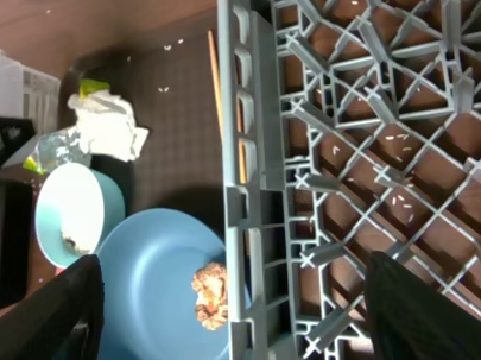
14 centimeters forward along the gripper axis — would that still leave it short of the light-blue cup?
yep
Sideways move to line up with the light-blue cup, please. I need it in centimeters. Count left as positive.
+19.5
